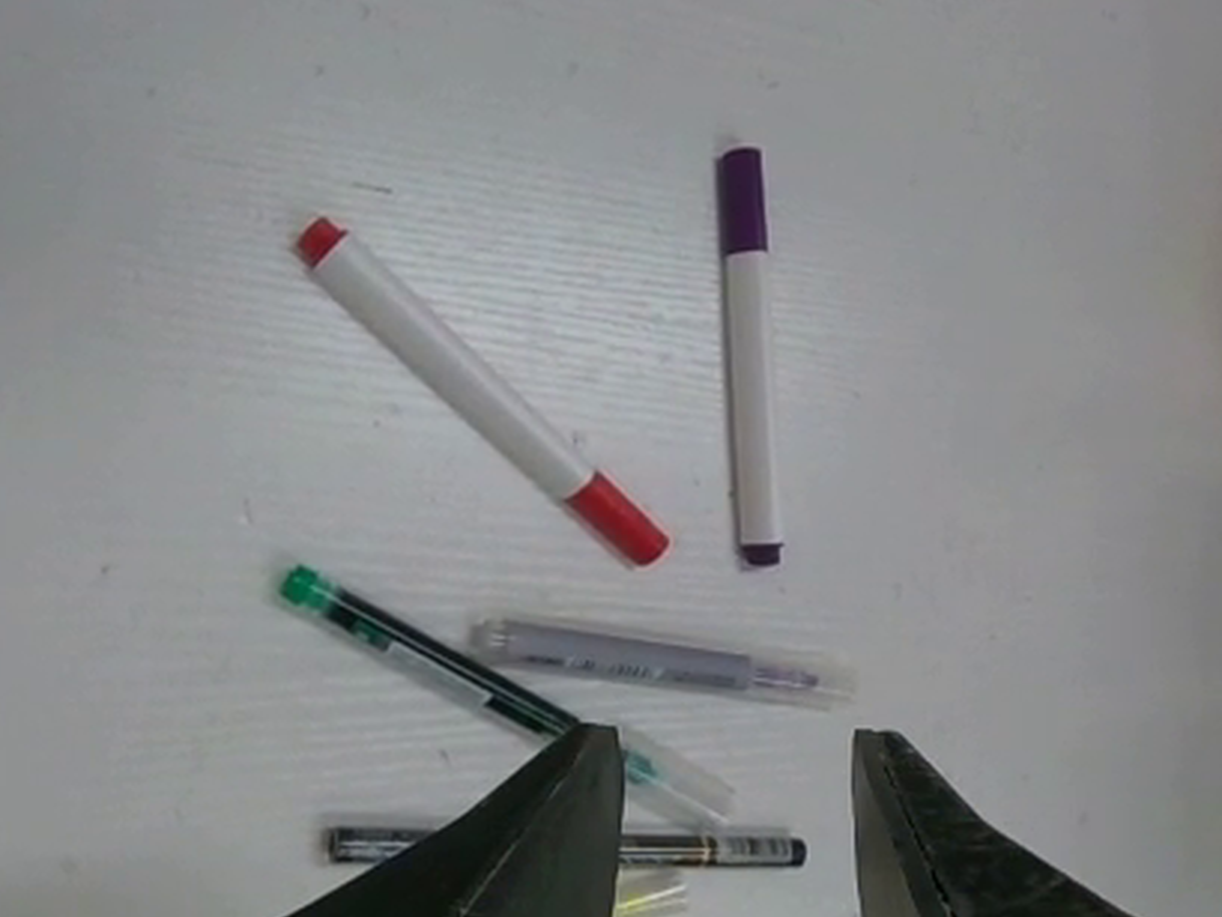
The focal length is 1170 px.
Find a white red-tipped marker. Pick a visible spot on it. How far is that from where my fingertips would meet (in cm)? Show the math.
Where the fingertips would meet: pixel (733, 750), depth ≈ 14.9 cm
White red-tipped marker: pixel (342, 264), depth ≈ 28.6 cm
Forward = object depth - fingertip depth = 28.6 - 14.9 = 13.7 cm
Right of the fingertips ≈ -10.2 cm
Down from the fingertips ≈ -10.5 cm
Straight-line distance = sqrt(forward^2 + right^2 + down^2) = sqrt(13.7^2 + (-10.2)^2 + (-10.5)^2) = 20.0 cm
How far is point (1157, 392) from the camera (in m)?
0.443
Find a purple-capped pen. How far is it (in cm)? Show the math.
Location: (742, 171)
Edges: (738, 147), (762, 565)
Size in pixels = sqrt((762 - 738)^2 + (565 - 147)^2) = 419 px
Real size ≈ 12.3 cm
Distance from the camera = focal length * real size / size in pixels = 1170 * 12.3 / 419 = 34.3 cm
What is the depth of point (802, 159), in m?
0.359
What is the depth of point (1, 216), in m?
0.255
